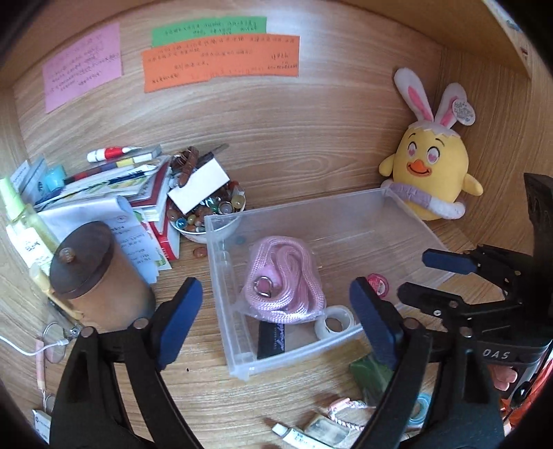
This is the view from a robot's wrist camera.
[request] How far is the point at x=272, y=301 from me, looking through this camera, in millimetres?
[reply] The point at x=272, y=301 has a depth from the camera of 174 mm.
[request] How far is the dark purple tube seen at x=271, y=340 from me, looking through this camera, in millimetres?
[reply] The dark purple tube seen at x=271, y=340 has a depth from the camera of 171 mm.
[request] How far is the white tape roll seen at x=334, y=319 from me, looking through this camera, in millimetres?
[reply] The white tape roll seen at x=334, y=319 has a depth from the camera of 204 mm.
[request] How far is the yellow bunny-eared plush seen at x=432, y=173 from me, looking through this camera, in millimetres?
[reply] The yellow bunny-eared plush seen at x=432, y=173 has a depth from the camera of 264 mm.
